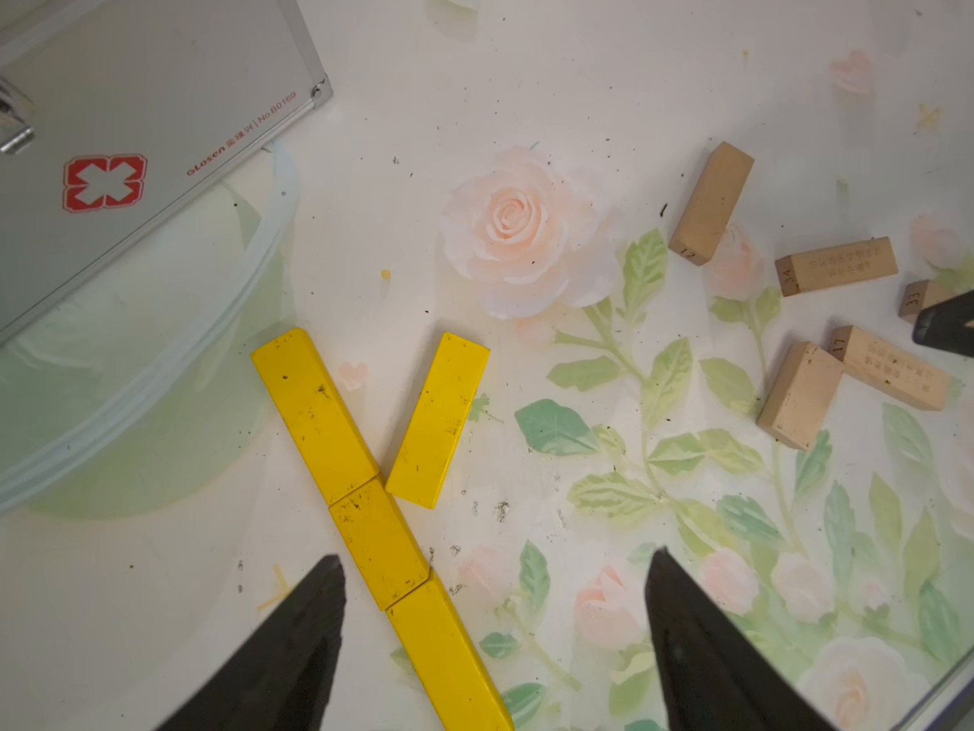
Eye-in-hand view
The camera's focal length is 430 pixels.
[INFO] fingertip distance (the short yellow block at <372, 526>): 6.3 inches.
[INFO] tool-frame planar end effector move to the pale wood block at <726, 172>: Right by 6.0 inches, then up by 2.1 inches.
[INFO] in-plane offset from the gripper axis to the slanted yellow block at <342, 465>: Left by 3.4 inches, then down by 3.0 inches.
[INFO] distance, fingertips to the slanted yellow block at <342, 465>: 6.5 inches.
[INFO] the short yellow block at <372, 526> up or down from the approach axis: Down.
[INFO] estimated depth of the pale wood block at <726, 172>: 11.2 inches.
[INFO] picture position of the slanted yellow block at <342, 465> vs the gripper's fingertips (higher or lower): Higher.
